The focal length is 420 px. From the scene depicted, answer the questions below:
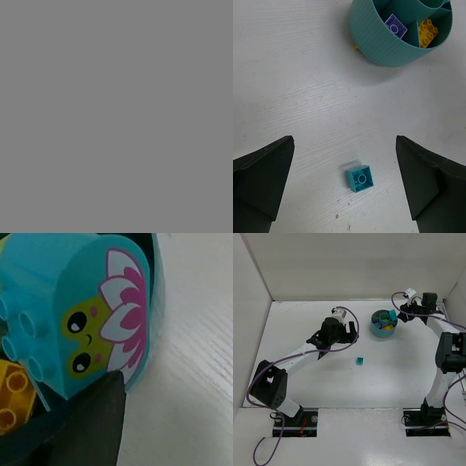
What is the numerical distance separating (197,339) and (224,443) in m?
0.065

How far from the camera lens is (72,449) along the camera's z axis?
99mm

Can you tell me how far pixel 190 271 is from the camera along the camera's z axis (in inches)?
10.43

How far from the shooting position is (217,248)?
26.4cm

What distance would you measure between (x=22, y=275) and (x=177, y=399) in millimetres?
142

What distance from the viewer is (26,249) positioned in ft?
0.480

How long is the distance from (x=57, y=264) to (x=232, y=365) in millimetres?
151

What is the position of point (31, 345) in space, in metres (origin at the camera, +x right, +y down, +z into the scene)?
(-0.028, -0.002, 0.153)

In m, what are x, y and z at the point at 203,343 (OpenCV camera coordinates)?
(0.054, -0.004, 0.258)

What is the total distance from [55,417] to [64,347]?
45 millimetres

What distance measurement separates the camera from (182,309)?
0.263m

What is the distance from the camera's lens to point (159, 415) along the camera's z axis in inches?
10.15

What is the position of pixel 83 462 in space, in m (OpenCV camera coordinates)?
(-0.007, 0.027, 0.108)

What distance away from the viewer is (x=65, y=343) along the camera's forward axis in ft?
0.486

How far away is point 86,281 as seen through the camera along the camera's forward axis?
14.3cm

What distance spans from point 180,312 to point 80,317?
4.98 inches

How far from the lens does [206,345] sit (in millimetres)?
258
